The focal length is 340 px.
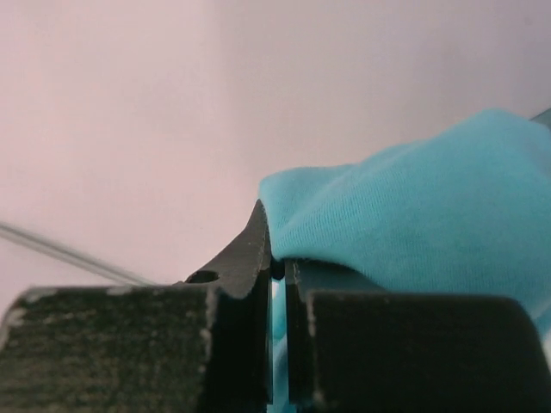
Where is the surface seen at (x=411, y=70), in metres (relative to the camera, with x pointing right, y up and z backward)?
(0.158, 0.166, -0.402)

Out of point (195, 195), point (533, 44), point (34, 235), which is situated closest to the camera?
point (533, 44)

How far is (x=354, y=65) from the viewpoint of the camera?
0.405 m

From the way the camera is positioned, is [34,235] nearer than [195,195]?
No

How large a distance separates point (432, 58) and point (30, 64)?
0.513m

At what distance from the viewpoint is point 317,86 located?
1.409 ft

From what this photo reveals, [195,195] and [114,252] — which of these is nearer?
[195,195]

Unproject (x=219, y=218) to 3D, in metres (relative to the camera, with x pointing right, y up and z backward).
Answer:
(-0.114, -0.021, -0.648)

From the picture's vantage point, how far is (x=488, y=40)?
0.369m

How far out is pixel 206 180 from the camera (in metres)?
0.575

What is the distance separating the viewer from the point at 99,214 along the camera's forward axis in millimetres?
677

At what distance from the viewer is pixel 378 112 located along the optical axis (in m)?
0.448

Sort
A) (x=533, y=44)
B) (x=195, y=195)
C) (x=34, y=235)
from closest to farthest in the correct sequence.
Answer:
(x=533, y=44)
(x=195, y=195)
(x=34, y=235)

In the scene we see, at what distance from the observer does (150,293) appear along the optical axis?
41 millimetres

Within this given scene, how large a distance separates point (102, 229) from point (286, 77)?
1.731 ft

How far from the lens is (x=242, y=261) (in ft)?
0.293

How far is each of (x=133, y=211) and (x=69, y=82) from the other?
26.7cm

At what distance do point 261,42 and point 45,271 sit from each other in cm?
85.0

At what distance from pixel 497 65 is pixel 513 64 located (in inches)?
0.71

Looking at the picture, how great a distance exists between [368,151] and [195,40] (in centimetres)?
27.7

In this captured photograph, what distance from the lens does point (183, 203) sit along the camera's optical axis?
62.5 cm

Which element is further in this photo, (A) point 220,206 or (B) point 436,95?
(A) point 220,206

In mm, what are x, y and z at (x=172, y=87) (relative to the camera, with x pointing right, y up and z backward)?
(-144, 163, -450)
